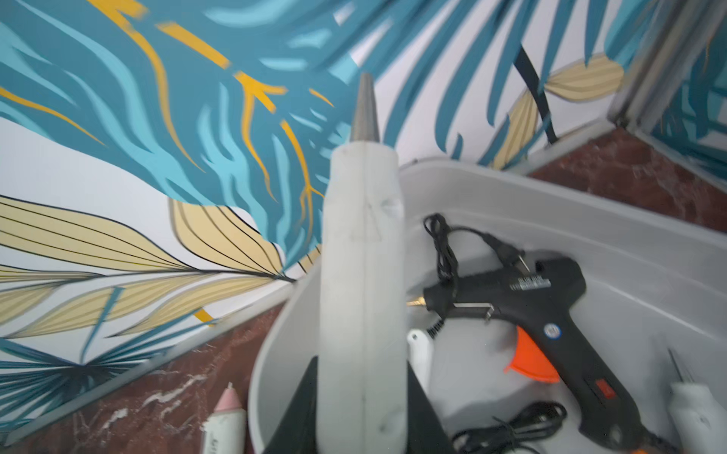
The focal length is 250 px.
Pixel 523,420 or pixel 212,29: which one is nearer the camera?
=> pixel 212,29
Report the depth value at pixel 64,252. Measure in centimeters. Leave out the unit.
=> 26.2
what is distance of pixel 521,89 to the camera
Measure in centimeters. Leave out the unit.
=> 28.7
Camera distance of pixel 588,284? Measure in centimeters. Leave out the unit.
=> 25.5
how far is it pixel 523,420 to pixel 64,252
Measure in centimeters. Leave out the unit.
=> 46.2
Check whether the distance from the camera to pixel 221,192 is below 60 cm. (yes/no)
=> Yes
